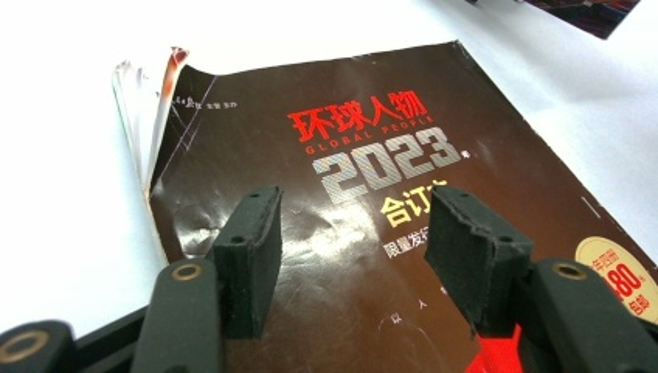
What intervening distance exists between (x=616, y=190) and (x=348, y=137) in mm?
170

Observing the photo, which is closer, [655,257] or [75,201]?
[75,201]

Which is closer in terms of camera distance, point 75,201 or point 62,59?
point 75,201

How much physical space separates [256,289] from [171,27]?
0.167 meters

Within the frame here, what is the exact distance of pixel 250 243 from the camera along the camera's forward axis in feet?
0.228

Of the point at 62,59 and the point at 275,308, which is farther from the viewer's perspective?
the point at 62,59

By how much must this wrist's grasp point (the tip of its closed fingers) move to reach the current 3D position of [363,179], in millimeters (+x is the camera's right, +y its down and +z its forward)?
(6, -11, 39)

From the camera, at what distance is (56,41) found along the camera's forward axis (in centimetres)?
15.6

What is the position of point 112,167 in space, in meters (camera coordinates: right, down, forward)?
(-0.085, -0.008, 0.131)

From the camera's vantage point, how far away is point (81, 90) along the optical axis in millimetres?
145

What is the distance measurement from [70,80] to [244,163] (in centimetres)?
8.8

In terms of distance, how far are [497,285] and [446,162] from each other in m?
0.109

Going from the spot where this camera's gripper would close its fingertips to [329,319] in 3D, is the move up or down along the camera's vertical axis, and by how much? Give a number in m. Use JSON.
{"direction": "down", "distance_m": 0.039}

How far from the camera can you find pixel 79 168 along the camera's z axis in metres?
0.128

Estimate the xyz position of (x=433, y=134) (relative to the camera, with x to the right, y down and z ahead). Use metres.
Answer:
(0.056, -0.028, 0.179)

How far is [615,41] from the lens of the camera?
1.043ft

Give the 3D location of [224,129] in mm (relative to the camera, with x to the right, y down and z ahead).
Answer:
(-45, -24, 144)

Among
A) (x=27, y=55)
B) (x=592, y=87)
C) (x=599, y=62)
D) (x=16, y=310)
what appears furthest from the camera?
(x=599, y=62)

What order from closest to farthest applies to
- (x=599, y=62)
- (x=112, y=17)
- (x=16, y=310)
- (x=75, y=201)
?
(x=16, y=310) → (x=75, y=201) → (x=112, y=17) → (x=599, y=62)

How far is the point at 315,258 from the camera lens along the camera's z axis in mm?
128

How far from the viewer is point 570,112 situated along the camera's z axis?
0.233m

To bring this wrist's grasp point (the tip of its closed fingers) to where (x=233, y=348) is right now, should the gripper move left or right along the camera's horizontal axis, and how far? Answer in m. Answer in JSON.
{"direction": "left", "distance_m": 0.038}

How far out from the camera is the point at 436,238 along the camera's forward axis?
94 mm

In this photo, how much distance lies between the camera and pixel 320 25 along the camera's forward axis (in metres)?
0.213

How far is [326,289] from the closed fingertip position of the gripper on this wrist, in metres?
0.033

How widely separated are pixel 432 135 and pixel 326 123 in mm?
58
